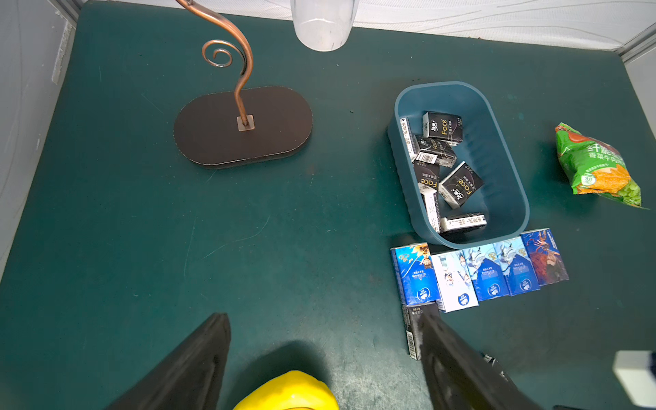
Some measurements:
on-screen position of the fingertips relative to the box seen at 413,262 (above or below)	below
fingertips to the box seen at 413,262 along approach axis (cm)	19.2
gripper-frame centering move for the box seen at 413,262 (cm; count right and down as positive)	12.7, 13.5
